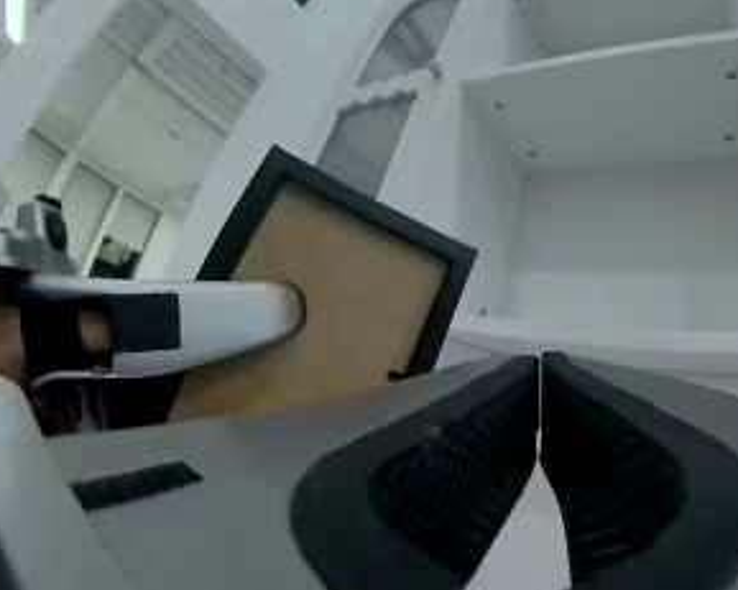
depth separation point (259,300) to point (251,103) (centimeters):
172.6
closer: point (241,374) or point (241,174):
point (241,374)
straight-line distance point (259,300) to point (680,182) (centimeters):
55.6
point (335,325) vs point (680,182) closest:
point (335,325)
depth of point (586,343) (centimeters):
28.6
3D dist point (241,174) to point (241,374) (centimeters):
153.0
